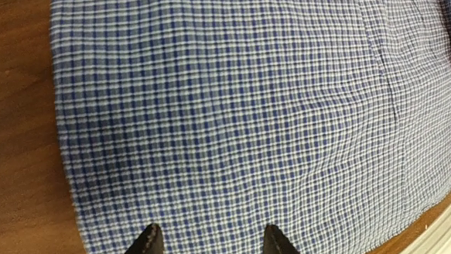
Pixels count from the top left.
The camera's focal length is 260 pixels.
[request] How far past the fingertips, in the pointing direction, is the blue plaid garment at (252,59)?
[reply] 0.104 metres
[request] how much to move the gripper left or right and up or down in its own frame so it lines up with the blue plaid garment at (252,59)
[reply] 0.026 metres to the right, then 0.043 metres up
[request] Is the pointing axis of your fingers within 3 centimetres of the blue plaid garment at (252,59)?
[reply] no
